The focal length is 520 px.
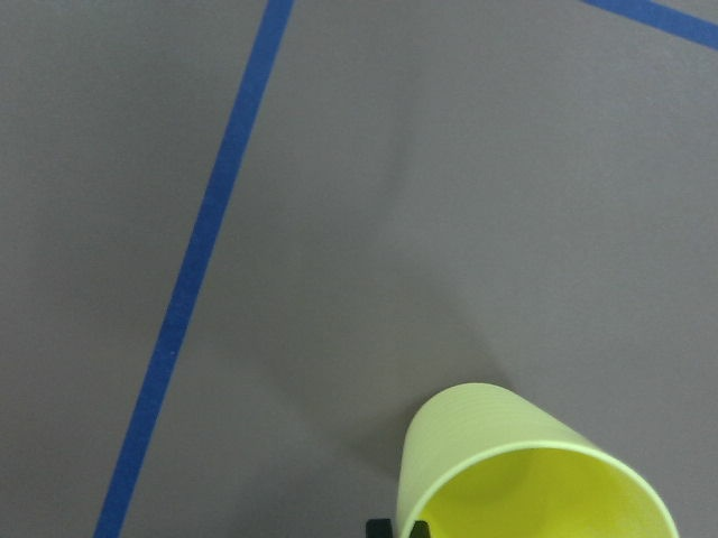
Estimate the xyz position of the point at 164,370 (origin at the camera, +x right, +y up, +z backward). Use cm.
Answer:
(-8.0, -4.0, -21.3)

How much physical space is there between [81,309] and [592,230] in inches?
8.37

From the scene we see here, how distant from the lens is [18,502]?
0.212 m

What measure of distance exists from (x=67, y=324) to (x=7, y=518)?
0.276 ft

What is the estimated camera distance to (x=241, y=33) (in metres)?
0.211

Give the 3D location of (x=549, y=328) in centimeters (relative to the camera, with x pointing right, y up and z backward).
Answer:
(7.9, -2.4, -21.8)

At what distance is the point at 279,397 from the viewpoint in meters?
0.215

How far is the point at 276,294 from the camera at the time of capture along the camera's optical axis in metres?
0.214

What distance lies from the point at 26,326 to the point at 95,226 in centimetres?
4.9

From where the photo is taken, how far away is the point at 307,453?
216 mm

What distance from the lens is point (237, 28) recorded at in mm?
211

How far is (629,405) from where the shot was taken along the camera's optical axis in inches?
8.65

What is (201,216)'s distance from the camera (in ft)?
0.696

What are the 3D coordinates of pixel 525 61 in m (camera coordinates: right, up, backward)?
(0.068, 0.087, -0.215)

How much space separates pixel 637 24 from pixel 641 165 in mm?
59

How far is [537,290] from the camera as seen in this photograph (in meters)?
0.217

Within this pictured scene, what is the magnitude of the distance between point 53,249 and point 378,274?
0.433 ft

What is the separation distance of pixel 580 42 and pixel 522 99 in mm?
34
